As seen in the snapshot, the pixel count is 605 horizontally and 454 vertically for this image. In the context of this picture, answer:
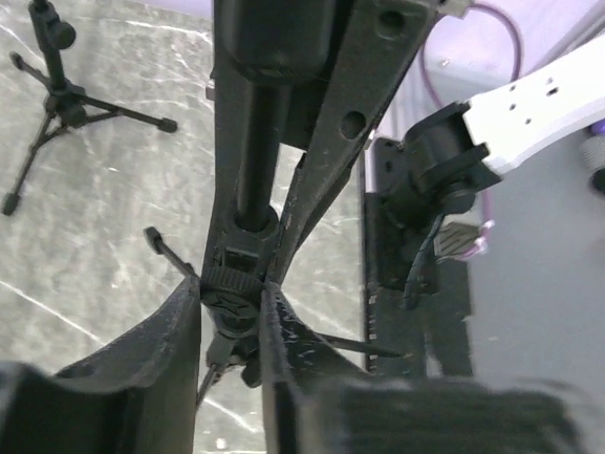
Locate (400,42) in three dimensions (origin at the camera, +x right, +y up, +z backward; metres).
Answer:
(0.027, 0.052, -0.133)

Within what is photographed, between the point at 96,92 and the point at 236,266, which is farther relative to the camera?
the point at 96,92

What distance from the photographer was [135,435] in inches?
2.39

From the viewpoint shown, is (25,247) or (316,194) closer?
(316,194)

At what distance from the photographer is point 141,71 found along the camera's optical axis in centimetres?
52.9

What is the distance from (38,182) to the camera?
0.429m

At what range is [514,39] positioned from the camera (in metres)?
0.680

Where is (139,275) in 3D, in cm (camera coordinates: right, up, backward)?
(-15.8, -4.7, -42.3)

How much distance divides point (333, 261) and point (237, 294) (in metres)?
0.346

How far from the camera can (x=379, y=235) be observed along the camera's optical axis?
520 millimetres

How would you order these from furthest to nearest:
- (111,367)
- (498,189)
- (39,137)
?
1. (498,189)
2. (39,137)
3. (111,367)

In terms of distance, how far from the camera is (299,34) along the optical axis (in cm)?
9.7

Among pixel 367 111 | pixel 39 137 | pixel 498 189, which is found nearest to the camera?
pixel 367 111

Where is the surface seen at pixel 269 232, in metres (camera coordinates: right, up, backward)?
(-0.012, -0.002, -0.159)

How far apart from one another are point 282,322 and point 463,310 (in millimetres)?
457

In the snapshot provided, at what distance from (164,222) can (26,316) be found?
154 mm

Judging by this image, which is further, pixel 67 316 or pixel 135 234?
pixel 135 234

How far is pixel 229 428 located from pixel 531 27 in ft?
2.152

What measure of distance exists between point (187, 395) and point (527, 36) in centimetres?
73.8

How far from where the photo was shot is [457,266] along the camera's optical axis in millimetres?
544

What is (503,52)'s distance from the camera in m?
0.707

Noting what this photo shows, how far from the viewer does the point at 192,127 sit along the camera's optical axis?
0.517m

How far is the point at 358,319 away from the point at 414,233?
120 millimetres
